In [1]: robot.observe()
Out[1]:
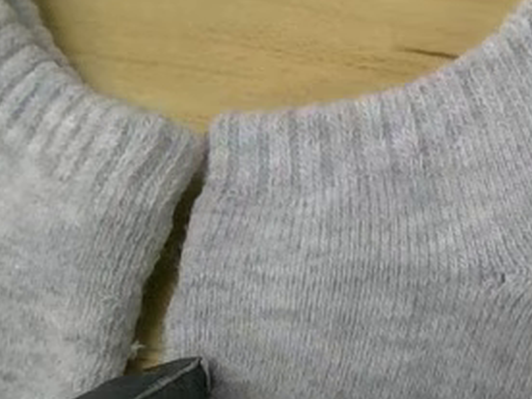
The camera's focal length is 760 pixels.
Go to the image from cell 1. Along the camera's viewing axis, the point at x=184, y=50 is 5.4 inches out.
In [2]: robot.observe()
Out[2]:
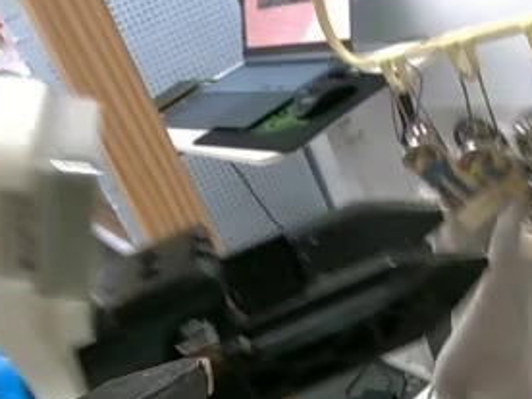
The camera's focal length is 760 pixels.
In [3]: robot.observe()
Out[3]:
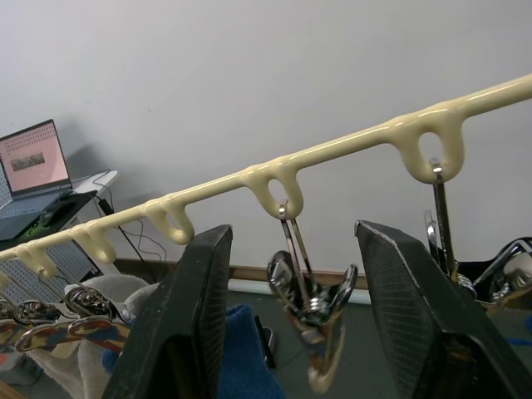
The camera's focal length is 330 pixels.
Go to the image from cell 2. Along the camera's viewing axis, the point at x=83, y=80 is 21.8 inches out.
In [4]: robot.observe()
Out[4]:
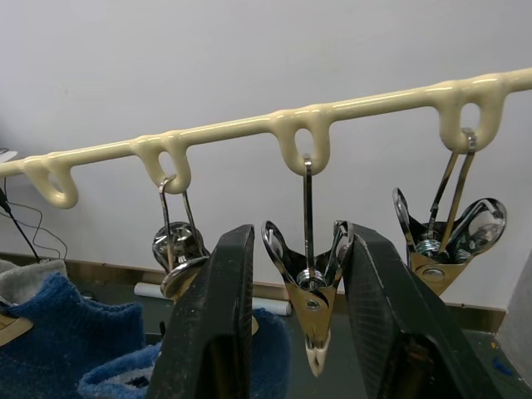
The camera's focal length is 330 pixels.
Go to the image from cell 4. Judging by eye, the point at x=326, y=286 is 4.2 inches from the camera.
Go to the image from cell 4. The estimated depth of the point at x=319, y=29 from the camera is 26.7 inches.
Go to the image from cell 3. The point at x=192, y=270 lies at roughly 2.9 inches from the camera.
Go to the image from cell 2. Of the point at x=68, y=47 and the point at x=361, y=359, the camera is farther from the point at x=68, y=47.
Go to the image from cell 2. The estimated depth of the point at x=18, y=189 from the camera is 6.6 inches.
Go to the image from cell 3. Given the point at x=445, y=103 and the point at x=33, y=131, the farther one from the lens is the point at x=33, y=131.
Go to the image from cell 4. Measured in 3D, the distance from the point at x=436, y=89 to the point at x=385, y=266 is 2.5 inches.
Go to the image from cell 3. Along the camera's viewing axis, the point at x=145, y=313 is 2.6 inches out.
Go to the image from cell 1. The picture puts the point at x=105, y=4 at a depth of 5.7 inches.
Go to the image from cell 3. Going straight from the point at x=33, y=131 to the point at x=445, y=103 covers 51.7 inches.
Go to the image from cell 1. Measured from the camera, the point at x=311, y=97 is 5.0 inches away.
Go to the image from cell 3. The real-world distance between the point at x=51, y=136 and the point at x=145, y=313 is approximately 48.8 inches.
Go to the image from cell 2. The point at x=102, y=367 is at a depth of 7.7 inches.
